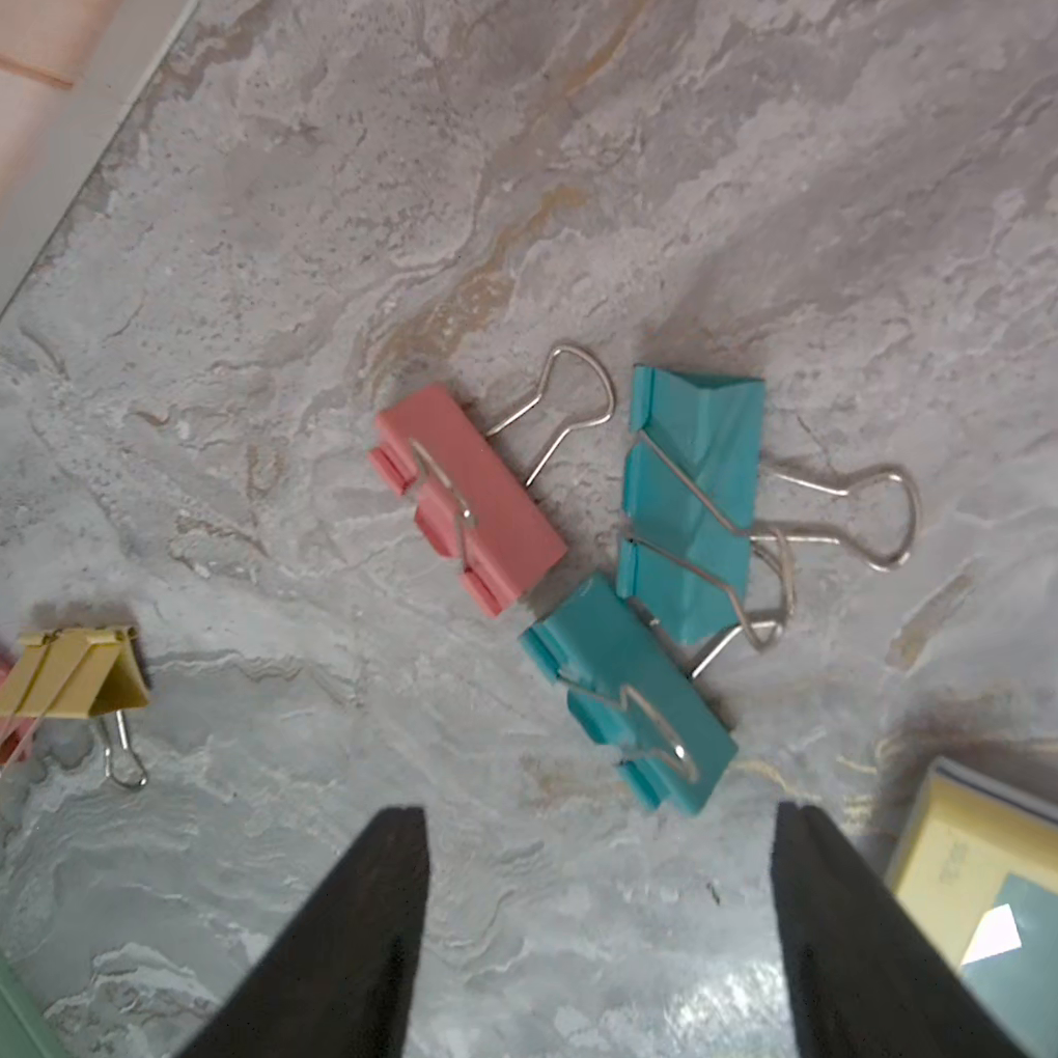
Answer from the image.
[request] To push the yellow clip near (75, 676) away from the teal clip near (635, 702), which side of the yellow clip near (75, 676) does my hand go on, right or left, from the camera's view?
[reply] Right
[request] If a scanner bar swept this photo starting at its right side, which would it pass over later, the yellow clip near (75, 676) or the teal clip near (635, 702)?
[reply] The yellow clip
